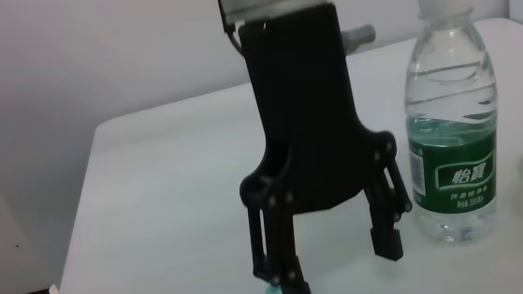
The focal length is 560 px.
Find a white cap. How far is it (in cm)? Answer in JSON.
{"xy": [437, 7], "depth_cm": 33.4}
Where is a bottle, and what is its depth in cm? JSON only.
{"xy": [450, 85], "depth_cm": 35.3}
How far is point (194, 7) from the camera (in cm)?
73.0
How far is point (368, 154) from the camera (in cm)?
31.9
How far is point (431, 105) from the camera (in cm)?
36.3
